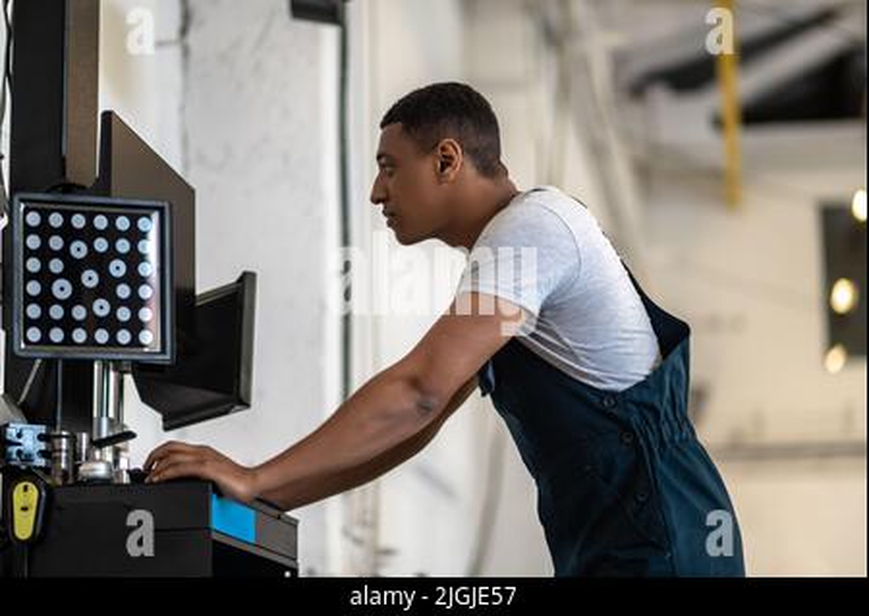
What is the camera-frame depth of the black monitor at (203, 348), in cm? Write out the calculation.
Edge pixels: (254, 272), (165, 431)
Actual size across the view ≈ 22.3 cm
Size in pixels = sqrt((254 - 165)^2 + (431 - 272)^2) = 182 px
Focal length ≈ 2470 px
Distance from the camera = focal length * actual size / size in pixels = 2470 * 22.3 / 182 = 302.6 cm
